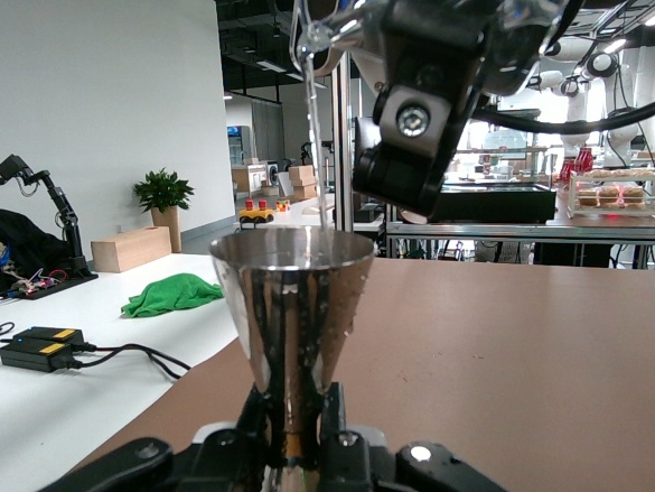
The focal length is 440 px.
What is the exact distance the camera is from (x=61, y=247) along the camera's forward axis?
62.09 inches

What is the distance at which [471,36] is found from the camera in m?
0.15

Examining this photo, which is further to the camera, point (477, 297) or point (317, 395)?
point (477, 297)

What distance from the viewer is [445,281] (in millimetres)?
1008

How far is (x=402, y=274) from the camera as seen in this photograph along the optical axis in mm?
1083

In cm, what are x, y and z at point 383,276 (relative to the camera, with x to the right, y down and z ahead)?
(13.9, 7.6, 107.9)

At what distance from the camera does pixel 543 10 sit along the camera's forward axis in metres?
0.17

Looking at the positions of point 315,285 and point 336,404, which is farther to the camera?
point 336,404

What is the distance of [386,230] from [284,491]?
1735 millimetres

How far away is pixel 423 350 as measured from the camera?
67.7 centimetres

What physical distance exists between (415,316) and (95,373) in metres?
0.55

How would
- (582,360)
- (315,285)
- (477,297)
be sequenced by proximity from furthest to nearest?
(477,297) → (582,360) → (315,285)

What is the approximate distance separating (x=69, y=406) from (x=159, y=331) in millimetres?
246

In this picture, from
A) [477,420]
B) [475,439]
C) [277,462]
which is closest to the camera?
[277,462]

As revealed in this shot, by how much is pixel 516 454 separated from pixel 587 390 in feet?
0.58

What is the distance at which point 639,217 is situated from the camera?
1728 mm

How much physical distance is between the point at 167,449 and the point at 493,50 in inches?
7.00

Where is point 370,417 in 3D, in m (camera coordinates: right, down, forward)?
(0.050, 0.204, 0.509)

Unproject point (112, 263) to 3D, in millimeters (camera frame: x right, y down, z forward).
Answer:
(-616, 52, 1231)

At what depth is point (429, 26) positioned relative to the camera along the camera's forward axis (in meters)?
0.16

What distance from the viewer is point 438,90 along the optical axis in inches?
6.65

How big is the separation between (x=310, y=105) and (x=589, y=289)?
0.91 metres

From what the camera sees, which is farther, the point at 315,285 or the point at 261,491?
the point at 261,491
